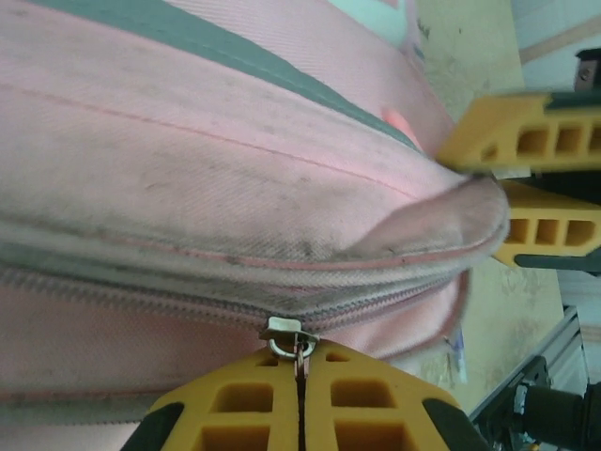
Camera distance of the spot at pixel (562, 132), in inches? Approximately 5.2 in
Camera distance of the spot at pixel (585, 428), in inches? Approximately 15.6 in
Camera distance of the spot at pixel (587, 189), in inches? Approximately 6.5 in
